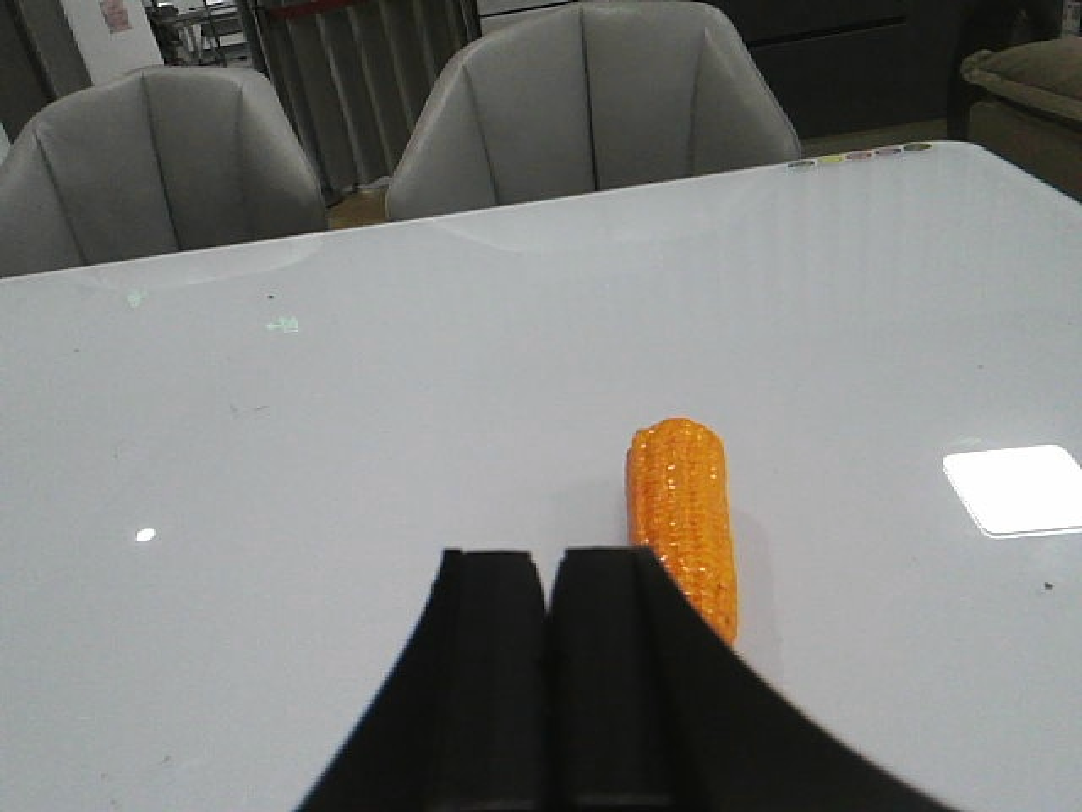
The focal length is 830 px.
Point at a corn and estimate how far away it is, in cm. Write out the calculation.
Location: (678, 499)
Endpoints: (629, 538), (728, 528)
Apparent size = √((728 - 629)² + (538 - 528)²) = 100 px
True size ≈ 4.0 cm
Distance from the camera = focal length × true size / apparent size = 830 × 4.0 / 100 = 33.2 cm
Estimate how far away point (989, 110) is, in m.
1.490
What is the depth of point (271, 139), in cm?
111.9
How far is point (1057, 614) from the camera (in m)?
0.313
